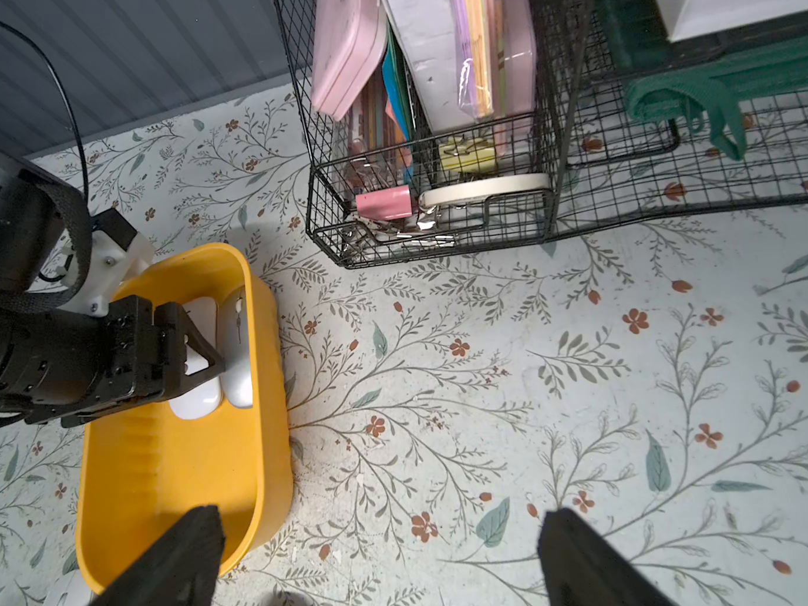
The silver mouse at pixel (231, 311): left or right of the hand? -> left
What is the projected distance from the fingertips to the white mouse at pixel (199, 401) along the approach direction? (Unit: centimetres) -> roughly 22.2 cm
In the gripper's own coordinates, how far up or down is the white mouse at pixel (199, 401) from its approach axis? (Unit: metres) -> down by 0.149 m
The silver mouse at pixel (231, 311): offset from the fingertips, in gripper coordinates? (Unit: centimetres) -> left by 14.7 cm, then down by 8.6 cm, then forward by 26.7 cm
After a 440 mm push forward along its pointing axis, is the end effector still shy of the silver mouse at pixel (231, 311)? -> no
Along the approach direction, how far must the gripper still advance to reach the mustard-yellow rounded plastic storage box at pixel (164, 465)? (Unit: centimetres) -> roughly 19.6 cm
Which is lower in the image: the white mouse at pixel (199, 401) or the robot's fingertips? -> the robot's fingertips
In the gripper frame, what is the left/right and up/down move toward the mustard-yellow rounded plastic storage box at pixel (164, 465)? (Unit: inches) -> left by 8.0 in, then down by 7.8 in
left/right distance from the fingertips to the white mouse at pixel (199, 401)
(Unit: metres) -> left by 0.171 m
